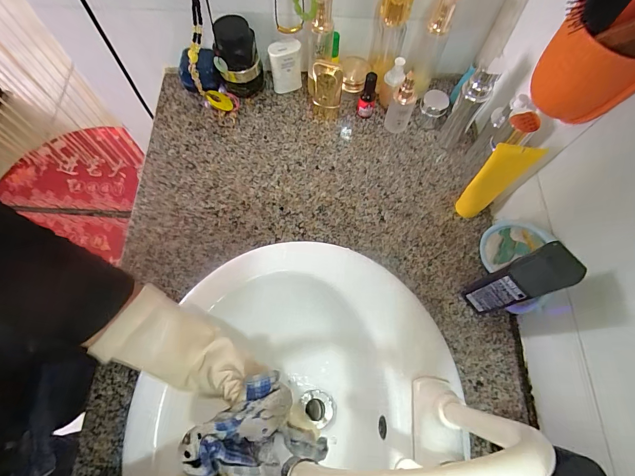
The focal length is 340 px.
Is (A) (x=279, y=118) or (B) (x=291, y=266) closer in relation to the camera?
(B) (x=291, y=266)

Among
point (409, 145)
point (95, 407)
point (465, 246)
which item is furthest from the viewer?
point (409, 145)

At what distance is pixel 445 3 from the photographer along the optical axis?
0.510 meters

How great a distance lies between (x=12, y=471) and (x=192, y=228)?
1.124 ft

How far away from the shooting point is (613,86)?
0.333 metres

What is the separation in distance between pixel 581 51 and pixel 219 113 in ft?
1.756

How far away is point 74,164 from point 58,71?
59.1 cm

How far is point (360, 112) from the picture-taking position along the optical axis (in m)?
0.634

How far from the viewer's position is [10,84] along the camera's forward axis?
0.924 metres

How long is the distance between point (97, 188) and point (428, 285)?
1.356 m

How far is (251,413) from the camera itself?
0.334 metres

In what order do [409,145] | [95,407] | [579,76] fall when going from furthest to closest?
[409,145], [95,407], [579,76]

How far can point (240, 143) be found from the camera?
611 mm

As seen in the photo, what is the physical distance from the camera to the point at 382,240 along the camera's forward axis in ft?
1.808

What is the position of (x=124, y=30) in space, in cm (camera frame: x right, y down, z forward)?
(-34.3, -37.0, 60.0)

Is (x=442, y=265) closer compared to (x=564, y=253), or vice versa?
(x=564, y=253)

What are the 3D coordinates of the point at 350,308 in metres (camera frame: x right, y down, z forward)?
(0.050, 0.105, 0.506)

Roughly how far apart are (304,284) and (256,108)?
359 mm

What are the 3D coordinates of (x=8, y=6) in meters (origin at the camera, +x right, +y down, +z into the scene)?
(-0.639, -0.480, 0.698)

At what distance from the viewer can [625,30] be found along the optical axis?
0.943 feet

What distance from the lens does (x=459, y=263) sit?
53.9cm

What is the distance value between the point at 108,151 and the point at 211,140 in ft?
3.060

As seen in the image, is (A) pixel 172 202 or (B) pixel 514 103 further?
(A) pixel 172 202
